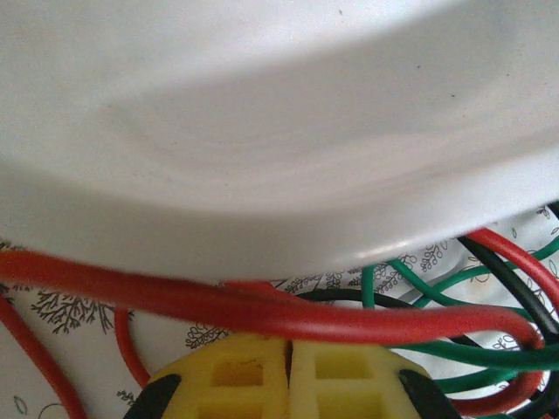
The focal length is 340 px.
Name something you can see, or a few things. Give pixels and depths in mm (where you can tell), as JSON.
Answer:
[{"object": "white tray", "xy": [263, 175], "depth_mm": 96}, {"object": "black cable", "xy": [524, 292]}, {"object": "red cable", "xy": [263, 307]}]

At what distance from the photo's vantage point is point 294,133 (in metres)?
0.10

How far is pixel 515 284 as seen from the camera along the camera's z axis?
3.39 inches

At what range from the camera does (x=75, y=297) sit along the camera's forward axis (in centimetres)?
8.6

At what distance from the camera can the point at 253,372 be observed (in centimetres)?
7.1

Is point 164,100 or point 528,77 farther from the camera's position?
point 528,77

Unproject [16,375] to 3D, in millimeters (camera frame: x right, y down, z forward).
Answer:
(-65, 41, 83)

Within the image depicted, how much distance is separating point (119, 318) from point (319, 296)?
0.05 metres

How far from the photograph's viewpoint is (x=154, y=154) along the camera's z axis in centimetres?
9.1

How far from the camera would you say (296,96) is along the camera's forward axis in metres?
0.10

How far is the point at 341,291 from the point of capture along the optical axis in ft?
0.32

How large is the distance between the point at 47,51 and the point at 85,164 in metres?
0.03

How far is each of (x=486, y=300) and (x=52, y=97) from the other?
140 millimetres

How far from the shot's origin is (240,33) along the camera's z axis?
9.4cm

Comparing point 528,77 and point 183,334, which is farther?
point 528,77

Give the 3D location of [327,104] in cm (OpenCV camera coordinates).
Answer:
(1.3, -3.1, 10.1)

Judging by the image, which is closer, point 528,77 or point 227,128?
point 227,128
